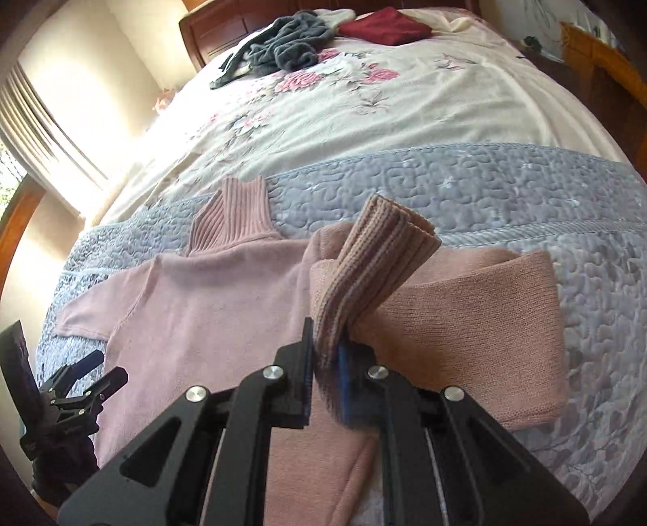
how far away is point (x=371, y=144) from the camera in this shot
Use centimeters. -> It's roughly 33.8 centimeters from the lens.
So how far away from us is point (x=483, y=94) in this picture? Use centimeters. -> I'd say 32.2 centimeters.
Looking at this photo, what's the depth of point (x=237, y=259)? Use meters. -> I'd estimate 0.299 meters.
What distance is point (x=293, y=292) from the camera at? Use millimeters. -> I'd estimate 259 millimeters.
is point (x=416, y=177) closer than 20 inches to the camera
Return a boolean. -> True
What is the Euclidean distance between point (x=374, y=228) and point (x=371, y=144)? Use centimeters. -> Roughly 30.4 centimeters in a straight line.
